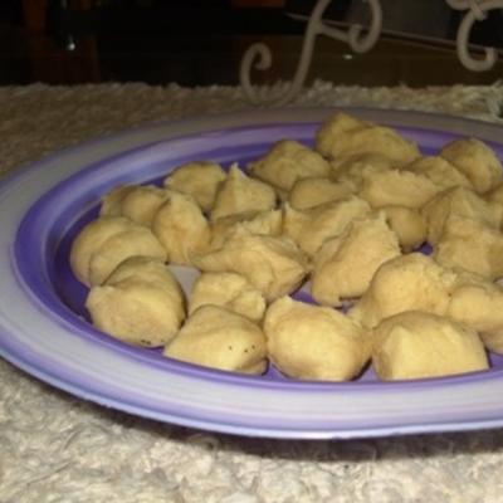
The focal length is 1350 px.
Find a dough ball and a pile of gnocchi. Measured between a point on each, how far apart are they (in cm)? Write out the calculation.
Dough ball: pixel (425, 347), depth ≈ 51.3 cm
Pile of gnocchi: pixel (350, 260), depth ≈ 57.7 cm
Difference across the image ≈ 4.3 cm
Depth difference = 57.7 - 51.3 = 6.4 cm
Straight-line distance = sqrt(difference across the image^2 + depth difference^2) = sqrt(4.3^2 + 6.4^2) = 7.7 cm
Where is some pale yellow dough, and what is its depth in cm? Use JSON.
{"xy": [259, 262], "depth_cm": 57.9}
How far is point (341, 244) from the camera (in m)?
0.587
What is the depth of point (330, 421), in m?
0.462
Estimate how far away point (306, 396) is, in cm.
47.1
